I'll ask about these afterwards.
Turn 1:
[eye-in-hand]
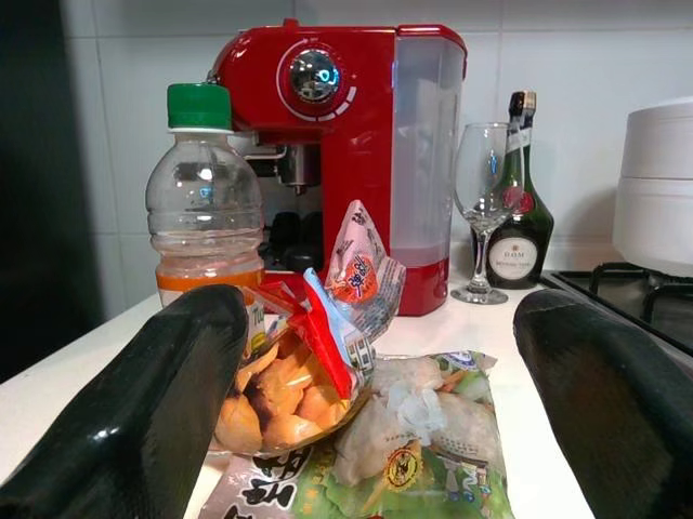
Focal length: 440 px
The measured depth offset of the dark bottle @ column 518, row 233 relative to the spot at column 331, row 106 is 5.1 inches.
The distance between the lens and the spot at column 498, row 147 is 20.7 inches.
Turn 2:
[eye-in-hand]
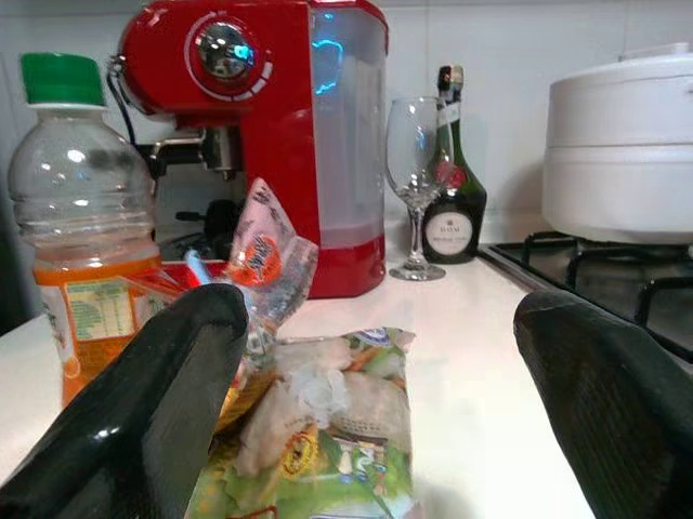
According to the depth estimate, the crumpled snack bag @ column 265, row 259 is 8.5 inches from the camera.
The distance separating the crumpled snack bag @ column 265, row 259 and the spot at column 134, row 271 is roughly 2.3 inches.
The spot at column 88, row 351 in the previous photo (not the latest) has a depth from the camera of 14.7 inches.
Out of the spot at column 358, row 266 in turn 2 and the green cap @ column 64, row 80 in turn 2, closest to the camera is the green cap @ column 64, row 80 in turn 2.
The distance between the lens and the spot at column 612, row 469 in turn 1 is 2.7 inches.
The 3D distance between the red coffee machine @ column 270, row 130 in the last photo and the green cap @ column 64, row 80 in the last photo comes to 9.5 inches.
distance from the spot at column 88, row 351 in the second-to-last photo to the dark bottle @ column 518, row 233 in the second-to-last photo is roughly 18.9 inches
